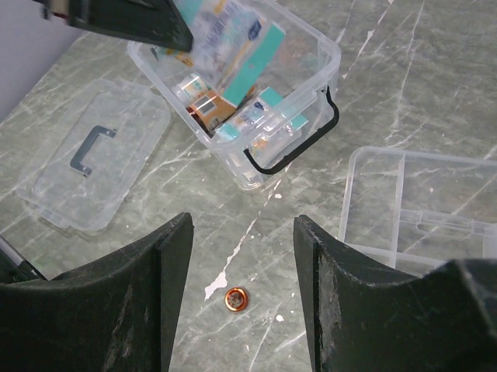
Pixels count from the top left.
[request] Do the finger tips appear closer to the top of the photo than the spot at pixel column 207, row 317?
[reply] yes
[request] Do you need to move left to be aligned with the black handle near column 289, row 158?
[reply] no
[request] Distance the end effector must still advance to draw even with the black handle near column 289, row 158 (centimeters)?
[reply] 14.3
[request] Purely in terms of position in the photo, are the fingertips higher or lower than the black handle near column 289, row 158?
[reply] lower
